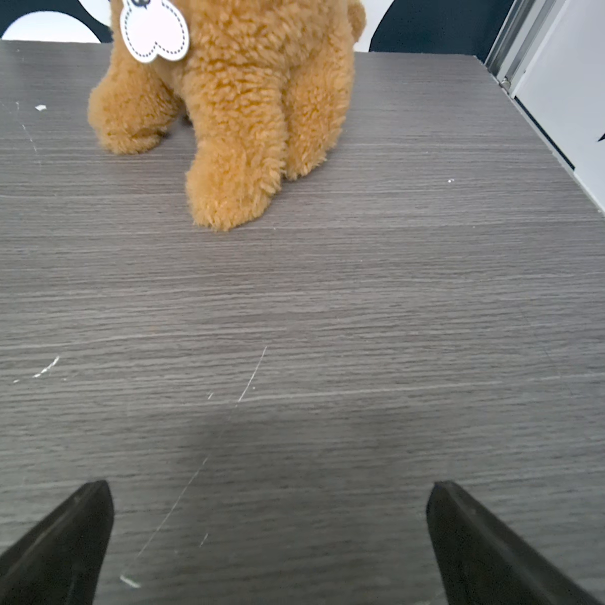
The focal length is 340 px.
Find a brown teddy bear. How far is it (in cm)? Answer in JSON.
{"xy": [261, 78], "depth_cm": 17.4}
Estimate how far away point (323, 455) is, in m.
0.138
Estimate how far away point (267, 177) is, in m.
0.194
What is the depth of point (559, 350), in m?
0.175
